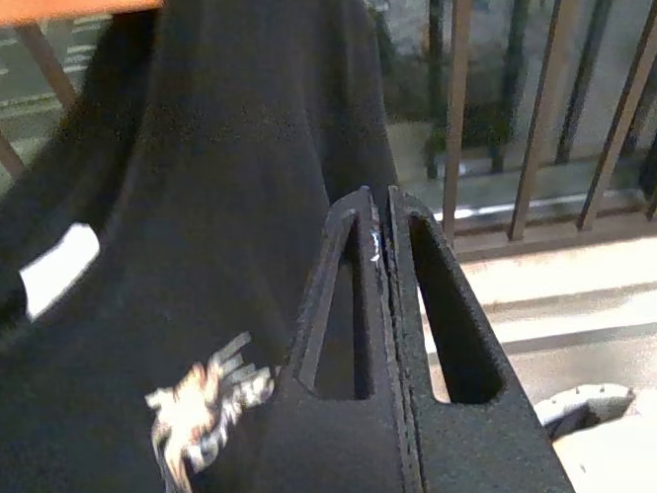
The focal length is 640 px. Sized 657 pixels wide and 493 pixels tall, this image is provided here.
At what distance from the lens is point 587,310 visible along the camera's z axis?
3.923 ft

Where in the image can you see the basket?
(582, 401)

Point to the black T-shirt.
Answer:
(201,170)

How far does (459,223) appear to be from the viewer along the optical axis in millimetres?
1170

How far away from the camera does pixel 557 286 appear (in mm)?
1199

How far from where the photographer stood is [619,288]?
1191 mm

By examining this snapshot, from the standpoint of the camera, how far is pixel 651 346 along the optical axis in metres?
1.367

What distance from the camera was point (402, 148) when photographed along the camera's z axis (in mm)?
983
